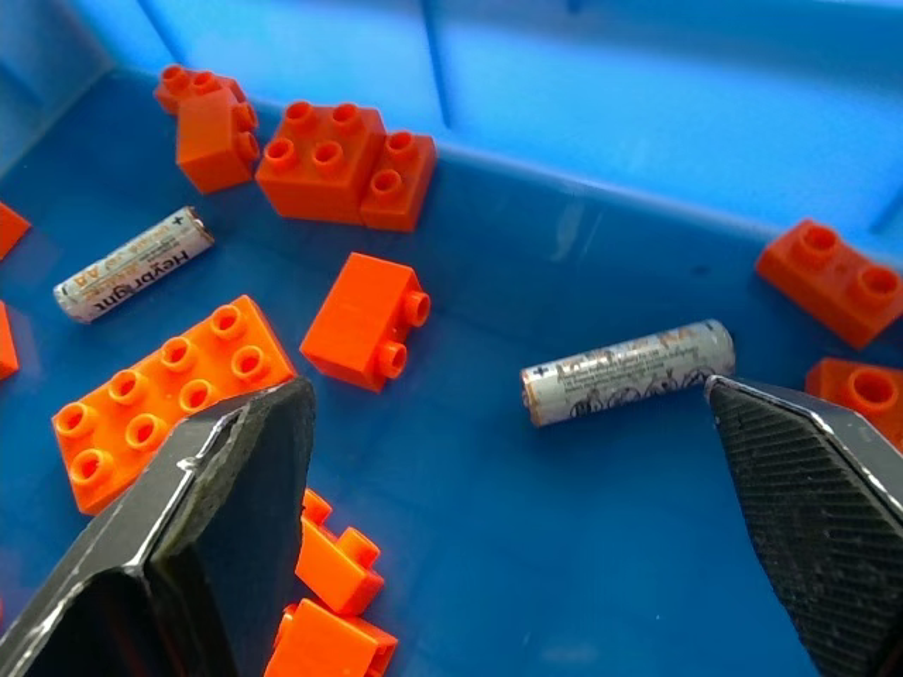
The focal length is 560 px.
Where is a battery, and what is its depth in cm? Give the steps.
Pixel: (629, 371)
Edge pixels: (524, 400), (733, 344)
Apparent size = sqrt((733 - 524)^2 + (400 - 344)^2) = 216 px
True size: about 4.8 cm
Distance from the camera = focal length * true size / apparent size = 560 * 4.8 / 216 = 12.4 cm
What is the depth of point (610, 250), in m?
0.152
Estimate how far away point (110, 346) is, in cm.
17.1
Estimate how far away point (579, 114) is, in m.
0.145
